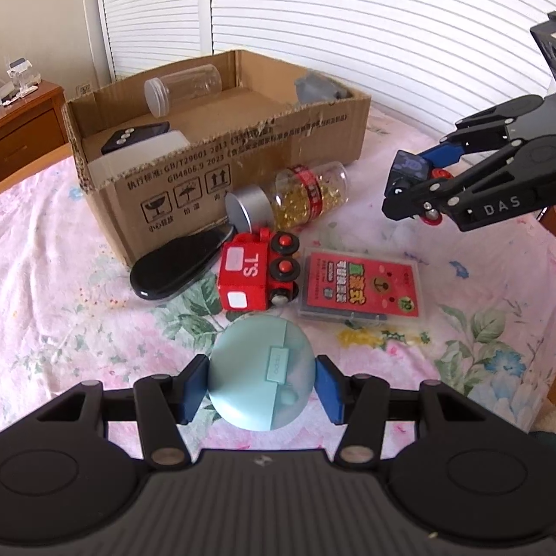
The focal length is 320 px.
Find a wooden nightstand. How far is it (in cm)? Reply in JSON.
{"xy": [19, 133], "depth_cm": 71.4}
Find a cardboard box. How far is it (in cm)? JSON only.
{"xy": [248, 131], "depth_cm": 20.2}
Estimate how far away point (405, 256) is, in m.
0.24
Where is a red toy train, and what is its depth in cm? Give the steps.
Position in the image: (257, 273)
Endpoints: (220, 270), (300, 268)
Size in pixels = √((300 − 220)² + (270 − 268)²) = 80 px
True size ≈ 4.9 cm
Depth = focal length × true size ÷ size in pixels = 320 × 4.9 ÷ 80 = 19.6 cm
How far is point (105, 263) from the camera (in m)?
0.23
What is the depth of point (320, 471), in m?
0.06
